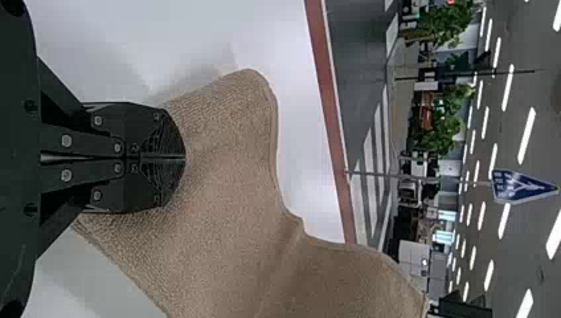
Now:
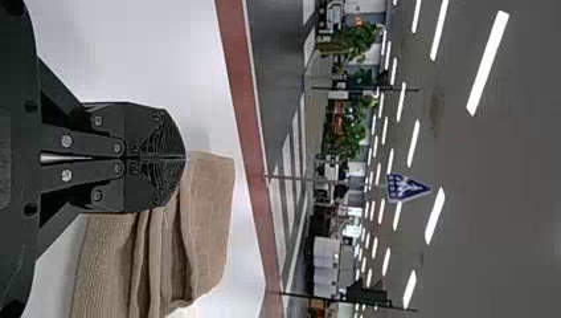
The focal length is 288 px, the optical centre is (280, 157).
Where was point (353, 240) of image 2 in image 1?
[445, 247]
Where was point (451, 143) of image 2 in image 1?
out of view
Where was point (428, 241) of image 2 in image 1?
[550, 256]
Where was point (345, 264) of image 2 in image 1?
[436, 273]
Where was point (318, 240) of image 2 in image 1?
[403, 244]
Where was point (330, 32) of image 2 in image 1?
[415, 17]
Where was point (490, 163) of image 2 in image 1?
out of view
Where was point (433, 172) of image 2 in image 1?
[554, 172]
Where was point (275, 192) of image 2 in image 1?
[357, 189]
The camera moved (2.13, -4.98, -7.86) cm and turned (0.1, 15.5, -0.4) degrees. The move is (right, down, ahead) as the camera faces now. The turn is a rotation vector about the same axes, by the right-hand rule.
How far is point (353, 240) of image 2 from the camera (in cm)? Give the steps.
Same point in image 1: (445, 247)
Lens distortion: small
Without the rotation = (445, 247) rotated by (-0.1, -15.5, 0.4) degrees = (353, 239)
Shift in y = 239 - 240 = -1 px, too small to triangulate
Depth ≈ 1115.1 cm
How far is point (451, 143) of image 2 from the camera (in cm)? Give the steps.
Same point in image 1: out of view, so can't triangulate
Depth ≈ 454.1 cm
